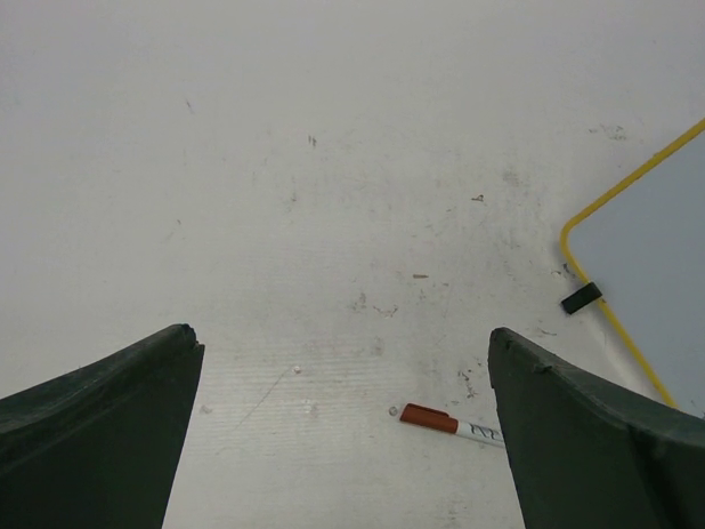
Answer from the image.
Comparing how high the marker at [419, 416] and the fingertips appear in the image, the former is lower.
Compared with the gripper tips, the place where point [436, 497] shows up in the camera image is lower.
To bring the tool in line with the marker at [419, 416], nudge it right.
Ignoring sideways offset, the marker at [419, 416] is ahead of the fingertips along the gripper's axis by 7.0 cm.
